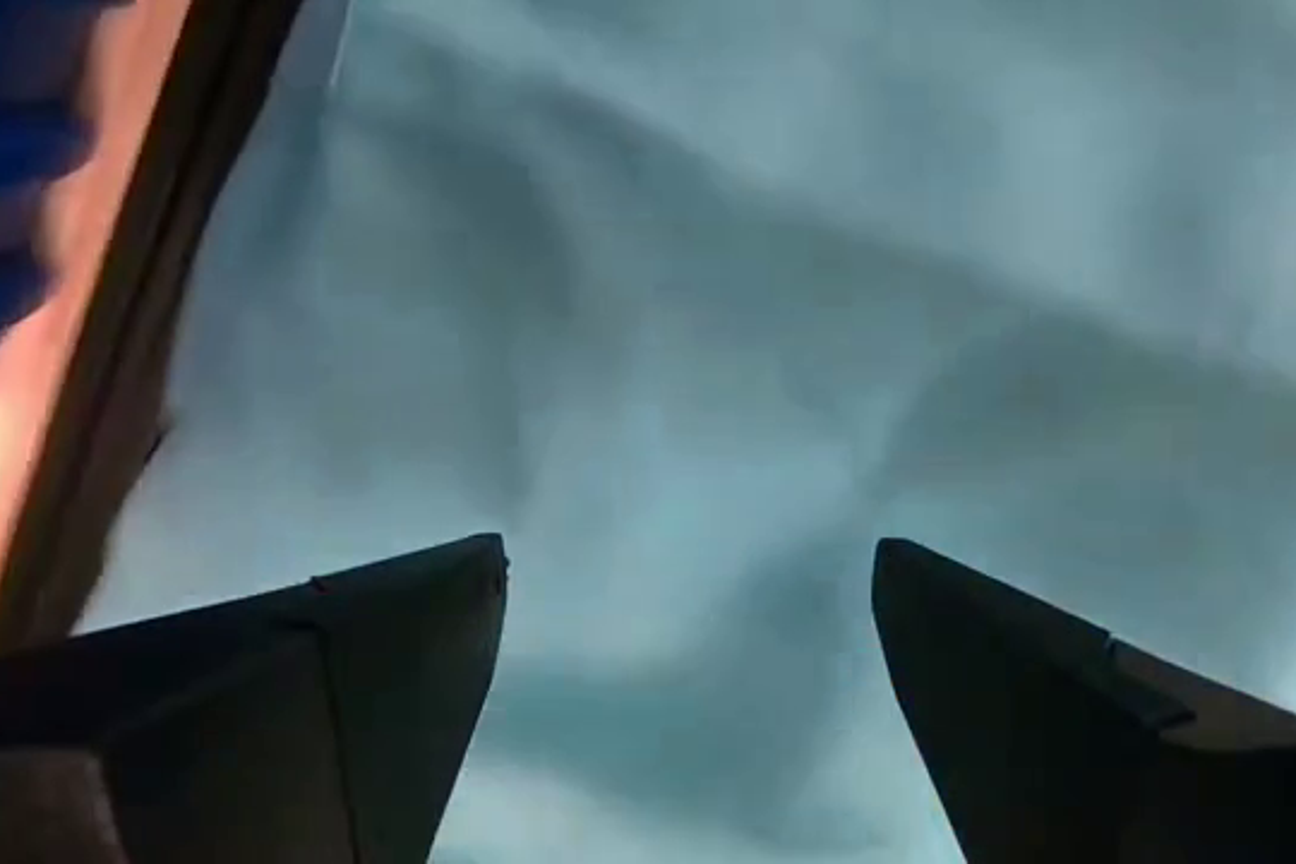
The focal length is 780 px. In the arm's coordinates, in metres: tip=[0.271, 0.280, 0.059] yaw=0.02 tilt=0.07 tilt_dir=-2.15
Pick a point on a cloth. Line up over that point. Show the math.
Cloth: at (670, 433)
Going straight down, the gripper lands at: (687, 407)
Offset right in the picture ≈ -0.003 m
Offset up in the picture ≈ -0.007 m
Picture right, in the arm's axes = (cos(yaw), sin(yaw)) = (cos(0.02), sin(0.02)) = (1.000, 0.020)
Picture up, in the arm's axes = (-sin(yaw), cos(yaw)) = (-0.020, 1.000)
Move = offset right × picture right + offset up × picture up = -0.003 × (1.000, 0.020) + (-0.007) × (-0.020, 1.000) = (-0.003, -0.007) m
New position = tip + move = (0.271, 0.280) + (-0.003, -0.007) = (0.268, 0.273) m
Length of the move = √((-0.003)² + (-0.007)²) = 0.008 m
Lined up before moving (within 0.02 m)? 0.008 < 0.02, so yes
